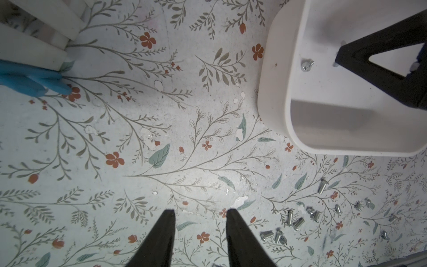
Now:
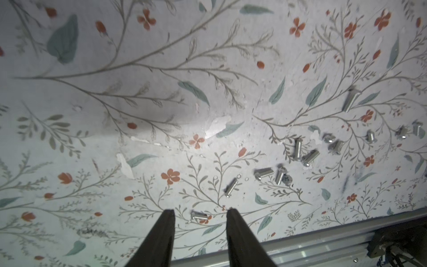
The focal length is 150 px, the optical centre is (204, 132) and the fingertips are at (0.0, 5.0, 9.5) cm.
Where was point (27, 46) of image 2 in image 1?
[138, 159]
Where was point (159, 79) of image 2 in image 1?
[207, 175]
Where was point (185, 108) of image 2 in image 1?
[220, 192]
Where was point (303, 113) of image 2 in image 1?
[293, 194]
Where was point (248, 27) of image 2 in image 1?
[261, 148]
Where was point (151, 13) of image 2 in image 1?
[209, 142]
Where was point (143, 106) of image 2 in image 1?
[194, 191]
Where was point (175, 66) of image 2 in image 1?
[218, 168]
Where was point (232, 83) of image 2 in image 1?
[250, 177]
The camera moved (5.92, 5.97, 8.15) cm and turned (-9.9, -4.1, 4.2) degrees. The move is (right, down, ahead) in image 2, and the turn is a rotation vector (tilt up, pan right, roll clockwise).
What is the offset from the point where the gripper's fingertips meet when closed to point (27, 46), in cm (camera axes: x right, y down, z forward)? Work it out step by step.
Match in image 1: (138, 159)
Lens distortion: small
Without the rotation = (138, 159) rotated by (9.9, 4.1, -4.2) degrees = (153, 137)
Parallax in x = 153 - 27 = 126 px
Pixels from centre = 153 - 204 = -51 px
Depth = (focal length × move right - pixels from centre × move ahead) / parallax = (150 × 5.92 - (-51) × 8.15) / 126 = (888 - (-415.65)) / 126 = 1303.65 / 126 = 10.3 cm
Right of the camera ≈ -12.2 cm
Down from the camera ≈ -5.6 cm
Offset = (right, down, depth) - fingertips = (-12.2, -5.6, 10.3) - (0.0, 5.0, 9.5) = (-12.2, -10.6, 0.8) cm
Would the fingertips close on that exact spot? no
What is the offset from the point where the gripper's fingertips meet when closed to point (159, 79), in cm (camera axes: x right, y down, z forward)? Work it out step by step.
Match in image 1: (207, 175)
Lens distortion: small, but non-square pixels can throw off triangulation
Depth ≈ 12.6 cm
Right of the camera ≈ -3.8 cm
Down from the camera ≈ -4.2 cm
Offset = (right, down, depth) - fingertips = (-3.8, -4.2, 12.6) - (0.0, 5.0, 9.5) = (-3.8, -9.2, 3.1) cm
Would the fingertips close on that exact spot? no
